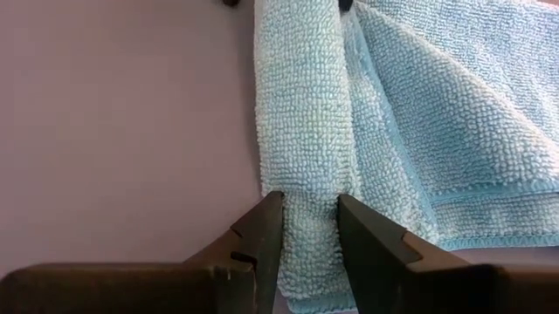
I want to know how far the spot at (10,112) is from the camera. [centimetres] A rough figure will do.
10 centimetres
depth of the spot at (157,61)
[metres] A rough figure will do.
0.12 metres
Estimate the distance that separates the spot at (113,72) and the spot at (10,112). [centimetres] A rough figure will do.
4 centimetres
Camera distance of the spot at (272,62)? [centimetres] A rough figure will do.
11 centimetres
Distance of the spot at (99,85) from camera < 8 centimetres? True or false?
false
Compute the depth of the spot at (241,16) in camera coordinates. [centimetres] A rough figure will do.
13 centimetres
